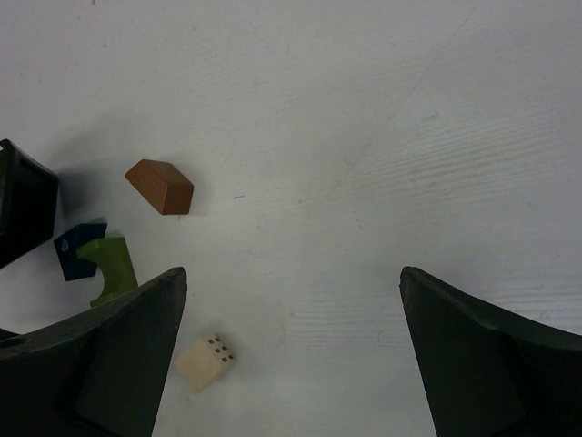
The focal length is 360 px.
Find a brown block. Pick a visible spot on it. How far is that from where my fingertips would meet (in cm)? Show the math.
Where the fingertips would meet: pixel (294, 267), depth ≈ 14.9 cm
Brown block: pixel (158, 181), depth ≈ 27.1 cm
Ahead = object depth − fingertip depth = 27.1 − 14.9 = 12.2 cm
Right of the fingertips ≈ -10.5 cm
Down from the fingertips ≈ -5.0 cm
Straight-line distance = √(ahead² + right² + down²) = √(12.2² + (-10.5)² + (-5.0)²) = 16.9 cm
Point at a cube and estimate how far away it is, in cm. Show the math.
Location: (209, 359)
Edges: (193, 346), (217, 378)
Size in the image = √((217 − 193)² + (378 − 346)²) = 40 px
Actual size ≈ 3.2 cm
Distance from the camera = focal length × actual size / size in the image = 360 × 3.2 / 40 = 28.8 cm
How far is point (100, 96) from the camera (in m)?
0.336
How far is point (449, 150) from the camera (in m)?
0.214
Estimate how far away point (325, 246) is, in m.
0.248
